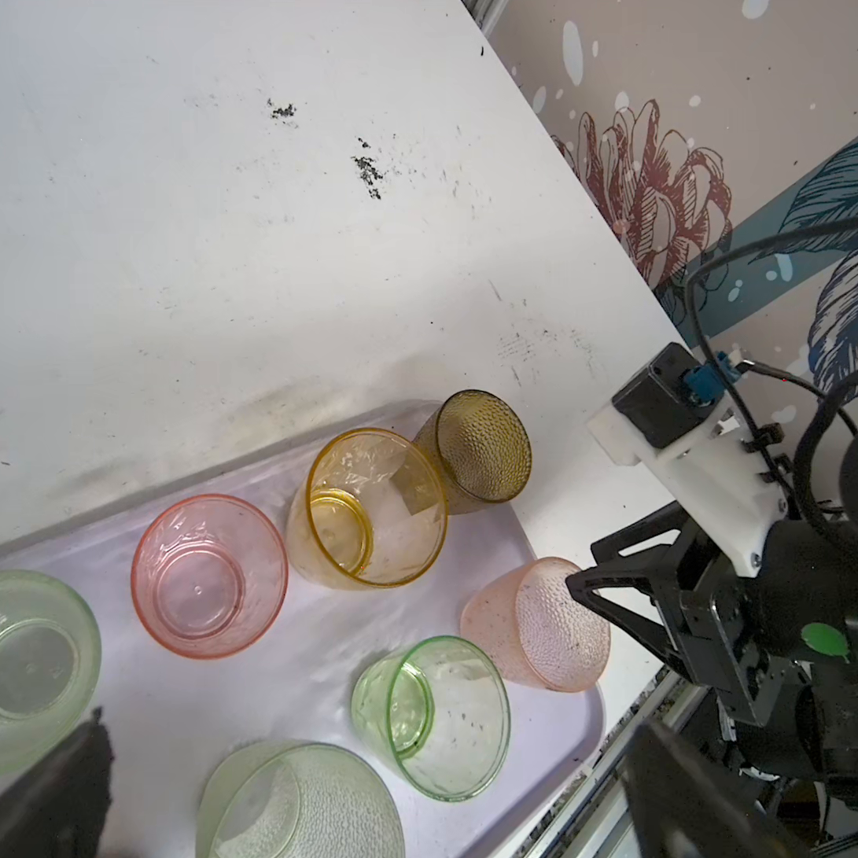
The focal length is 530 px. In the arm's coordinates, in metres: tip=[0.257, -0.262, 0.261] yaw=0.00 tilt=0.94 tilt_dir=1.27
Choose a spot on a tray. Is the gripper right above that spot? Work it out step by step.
Tray: at (184, 711)
Spot straight below the gripper: (199, 715)
Gap right in the picture ≈ -0.008 m
Gap up in the picture ≈ 0.002 m
Picture right, in the arm's axes = (cos(yaw), sin(yaw)) = (cos(0.00), sin(0.00)) = (1.000, 0.000)
Picture up, in the arm's axes = (-sin(yaw), cos(yaw)) = (0.000, 1.000)
Move = gap right * picture right + gap up * picture up = -0.008 * (1.000, 0.000) + 0.002 * (0.000, 1.000) = (-0.008, 0.002) m
New position = tip + move = (0.257, -0.262) + (-0.008, 0.002) = (0.249, -0.260) m
Length of the move = sqrt((-0.008)^2 + 0.002^2) = 0.008 m
Lined up (within 0.02 m)? 0.008 < 0.02, so yes
